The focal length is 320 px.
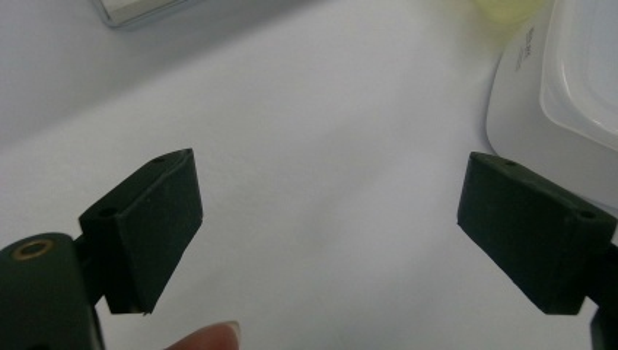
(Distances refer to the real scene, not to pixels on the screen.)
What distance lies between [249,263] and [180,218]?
0.084m

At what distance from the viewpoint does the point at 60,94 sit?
0.184m

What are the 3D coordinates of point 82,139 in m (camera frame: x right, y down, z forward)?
(-0.128, -0.020, 0.177)

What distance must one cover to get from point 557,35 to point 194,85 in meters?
0.192

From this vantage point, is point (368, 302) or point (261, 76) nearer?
point (368, 302)

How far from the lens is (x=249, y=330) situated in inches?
6.12

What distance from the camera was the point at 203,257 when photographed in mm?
164

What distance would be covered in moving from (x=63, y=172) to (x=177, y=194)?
0.425 feet

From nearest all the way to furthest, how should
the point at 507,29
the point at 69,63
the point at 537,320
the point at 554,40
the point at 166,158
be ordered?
the point at 166,158 → the point at 554,40 → the point at 537,320 → the point at 69,63 → the point at 507,29

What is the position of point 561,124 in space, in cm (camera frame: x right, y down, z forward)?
(11.2, -2.2, 13.9)

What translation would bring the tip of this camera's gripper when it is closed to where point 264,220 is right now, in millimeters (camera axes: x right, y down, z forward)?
(-29, 29, 65)

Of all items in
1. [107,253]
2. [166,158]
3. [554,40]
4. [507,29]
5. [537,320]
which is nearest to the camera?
[107,253]

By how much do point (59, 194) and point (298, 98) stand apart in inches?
5.61

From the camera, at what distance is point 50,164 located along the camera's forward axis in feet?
0.564

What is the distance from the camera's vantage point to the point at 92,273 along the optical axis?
0.220 ft

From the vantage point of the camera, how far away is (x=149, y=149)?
0.179 metres

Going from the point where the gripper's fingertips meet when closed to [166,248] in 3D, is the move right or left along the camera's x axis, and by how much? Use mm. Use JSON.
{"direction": "left", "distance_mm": 42}

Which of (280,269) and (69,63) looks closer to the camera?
(280,269)

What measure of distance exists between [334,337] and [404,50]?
184 millimetres

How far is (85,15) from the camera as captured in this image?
0.662ft

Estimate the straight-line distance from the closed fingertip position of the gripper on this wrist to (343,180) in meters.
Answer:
0.077

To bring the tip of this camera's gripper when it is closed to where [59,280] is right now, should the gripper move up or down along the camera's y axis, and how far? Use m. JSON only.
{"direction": "down", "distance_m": 0.024}

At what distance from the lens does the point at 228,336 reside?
6.03 inches

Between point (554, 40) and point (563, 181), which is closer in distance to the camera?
point (554, 40)

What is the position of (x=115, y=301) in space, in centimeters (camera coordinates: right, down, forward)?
(-4.4, 2.9, 7.2)

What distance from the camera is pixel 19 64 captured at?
0.617 ft

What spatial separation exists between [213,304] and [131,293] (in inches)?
3.74
